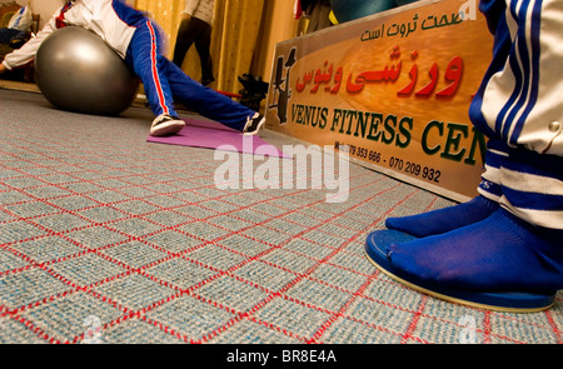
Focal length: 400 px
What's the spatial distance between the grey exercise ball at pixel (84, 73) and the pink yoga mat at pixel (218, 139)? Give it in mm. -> About 961 mm.
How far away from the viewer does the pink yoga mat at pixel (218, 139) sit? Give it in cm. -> About 266.6 cm.
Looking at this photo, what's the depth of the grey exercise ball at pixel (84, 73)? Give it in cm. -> About 261.6 cm.
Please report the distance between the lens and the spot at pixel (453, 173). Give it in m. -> About 1.891 m.
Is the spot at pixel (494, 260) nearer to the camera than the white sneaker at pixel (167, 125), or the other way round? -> The spot at pixel (494, 260).
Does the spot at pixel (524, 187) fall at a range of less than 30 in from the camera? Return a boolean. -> False
